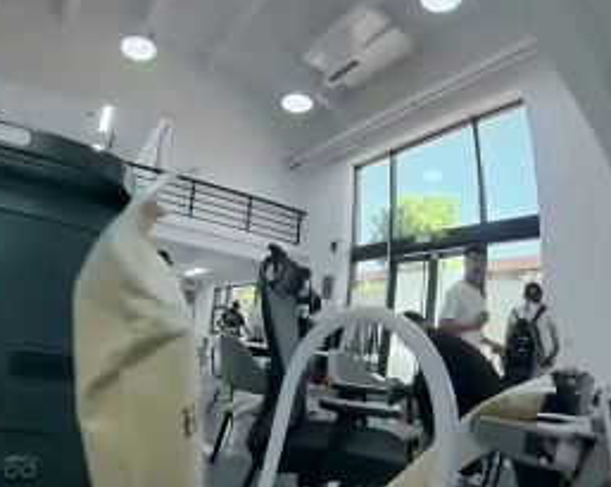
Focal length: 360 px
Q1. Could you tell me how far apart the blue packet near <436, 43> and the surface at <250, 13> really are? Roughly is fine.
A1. I don't see any blue packet in this image.

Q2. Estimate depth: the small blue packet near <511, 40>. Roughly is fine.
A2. I can't answer that: there isn't a small blue packet in the photo.

Q3. Camera distance of the beige paper packet near <139, 421>? Roughly is fine.
A3. 6 cm or so.

Q4. Find the depth of the surface at <255, 426>. Roughly is fine.
A4. 118 cm from the camera.

